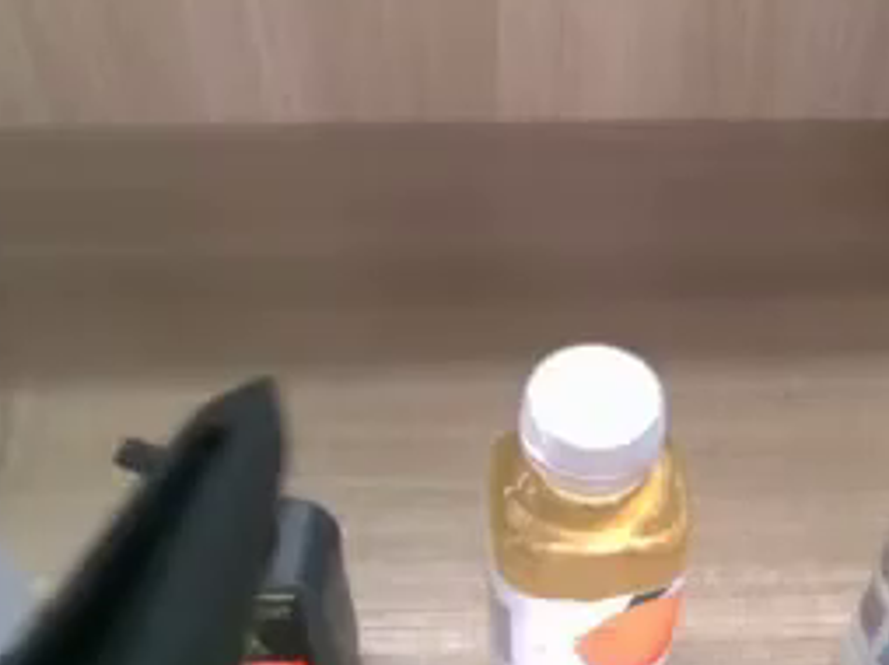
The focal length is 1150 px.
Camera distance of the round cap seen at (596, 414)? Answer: Approximately 33.1 centimeters.
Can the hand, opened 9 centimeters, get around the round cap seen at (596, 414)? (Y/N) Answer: Y.
